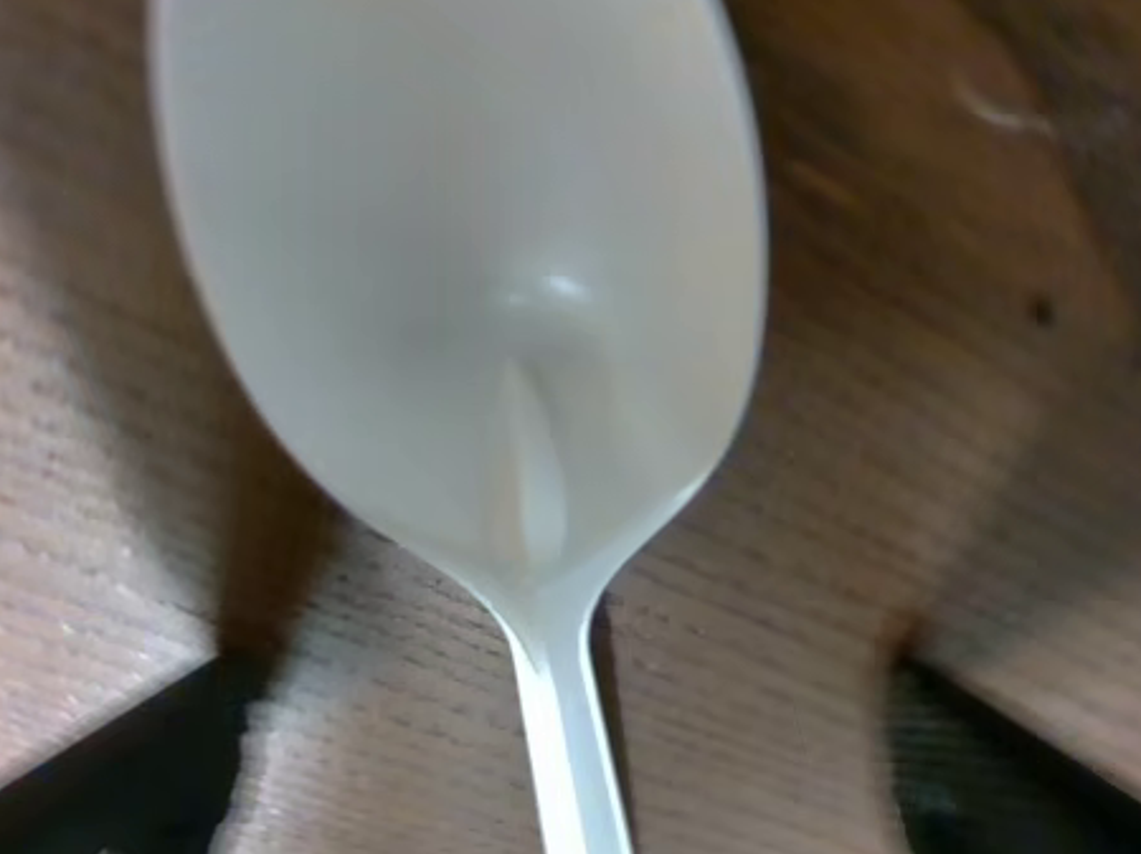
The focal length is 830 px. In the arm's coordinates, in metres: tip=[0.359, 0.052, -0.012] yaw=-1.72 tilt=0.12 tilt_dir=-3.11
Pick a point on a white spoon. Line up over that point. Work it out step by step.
White spoon: pixel (457, 120)
Where the gripper would land: (550, 700)
Error right in the picture ≈ -0.007 m
Error up in the picture ≈ 0.066 m
Picture right, in the arm's axes = (cos(yaw), sin(yaw)) = (cos(-1.72), sin(-1.72)) = (-0.149, -0.989)
Picture up, in the arm's axes = (-sin(yaw), cos(yaw)) = (0.989, -0.149)
Move = error right * picture right + error up * picture up = -0.007 * (-0.149, -0.989) + 0.066 * (0.989, -0.149) = (0.066, -0.003) m
Target = tip + move = (0.359, 0.052) + (0.066, -0.003) = (0.425, 0.049) m
Distance to move = sqrt(0.066^2 + (-0.003)^2) = 0.066 m
Already lined up (within 0.02 m)? 0.066 >= 0.02, so no
